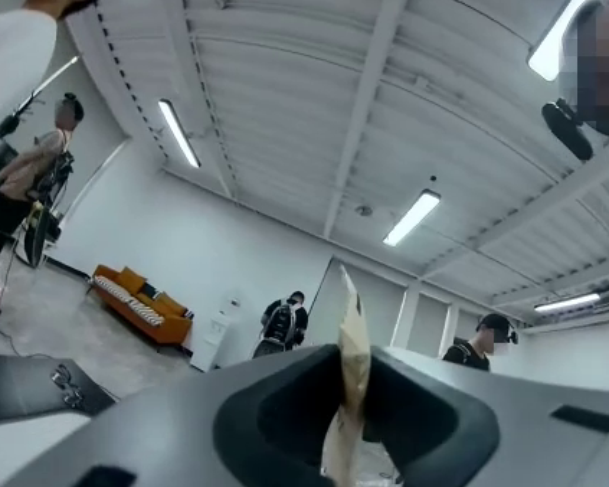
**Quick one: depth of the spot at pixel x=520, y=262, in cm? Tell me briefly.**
The spot at pixel x=520, y=262 lies at roughly 211.7 cm from the camera.

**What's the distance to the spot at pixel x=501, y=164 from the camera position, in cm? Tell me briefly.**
Looking through the camera, the spot at pixel x=501, y=164 is about 134.0 cm away.

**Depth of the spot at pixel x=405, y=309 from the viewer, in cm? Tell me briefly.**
Along the camera's viewing axis, the spot at pixel x=405, y=309 is 344.3 cm out.

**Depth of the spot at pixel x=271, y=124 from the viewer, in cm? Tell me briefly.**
Along the camera's viewing axis, the spot at pixel x=271, y=124 is 225.1 cm out.

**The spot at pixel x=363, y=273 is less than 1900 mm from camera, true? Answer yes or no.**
No

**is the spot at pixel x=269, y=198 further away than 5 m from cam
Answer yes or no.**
No

